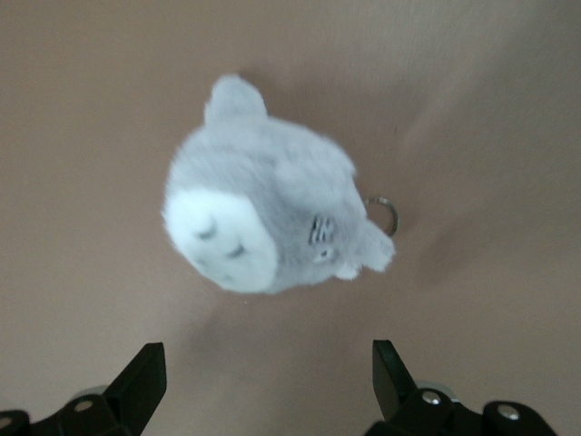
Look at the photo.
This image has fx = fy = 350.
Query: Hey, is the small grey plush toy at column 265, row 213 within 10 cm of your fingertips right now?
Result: Yes.
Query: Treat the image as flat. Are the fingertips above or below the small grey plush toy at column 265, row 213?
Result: Below.
